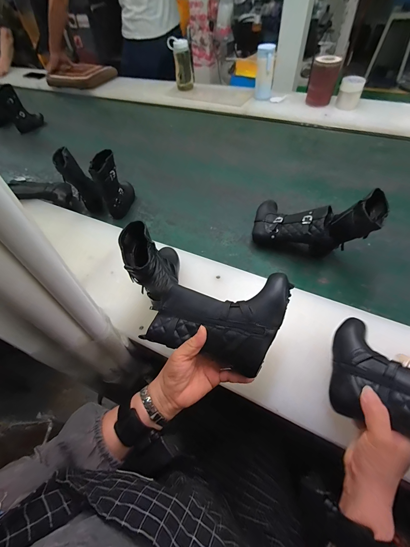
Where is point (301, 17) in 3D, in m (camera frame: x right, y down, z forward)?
(0.397, -1.052, 1.018)

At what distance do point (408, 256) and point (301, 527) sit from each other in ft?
2.030

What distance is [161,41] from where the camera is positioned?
1.420m

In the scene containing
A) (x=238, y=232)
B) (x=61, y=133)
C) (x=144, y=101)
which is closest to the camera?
(x=238, y=232)

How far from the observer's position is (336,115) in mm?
1026

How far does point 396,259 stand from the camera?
615 mm

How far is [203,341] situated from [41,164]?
112.3 cm

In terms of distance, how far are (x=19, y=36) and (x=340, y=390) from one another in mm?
2915

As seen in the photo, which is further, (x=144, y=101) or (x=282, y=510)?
(x=144, y=101)

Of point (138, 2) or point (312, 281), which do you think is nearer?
point (312, 281)

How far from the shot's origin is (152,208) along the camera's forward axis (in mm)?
794

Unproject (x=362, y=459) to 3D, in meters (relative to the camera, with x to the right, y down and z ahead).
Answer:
(0.185, 0.218, 0.290)

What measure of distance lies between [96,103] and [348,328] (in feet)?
5.265

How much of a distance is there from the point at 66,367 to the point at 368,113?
136.5cm

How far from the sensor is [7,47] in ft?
5.488

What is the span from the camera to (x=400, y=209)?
2.376 ft

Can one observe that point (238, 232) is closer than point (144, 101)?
Yes

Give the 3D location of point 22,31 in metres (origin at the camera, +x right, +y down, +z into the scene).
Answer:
(-1.366, -1.816, 1.855)

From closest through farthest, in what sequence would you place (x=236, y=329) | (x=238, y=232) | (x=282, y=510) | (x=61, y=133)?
(x=236, y=329)
(x=282, y=510)
(x=238, y=232)
(x=61, y=133)

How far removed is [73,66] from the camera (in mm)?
1483

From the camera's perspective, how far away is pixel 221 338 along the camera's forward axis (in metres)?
0.345

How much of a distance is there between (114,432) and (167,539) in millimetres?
157

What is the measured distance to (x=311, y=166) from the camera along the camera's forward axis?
34.21 inches
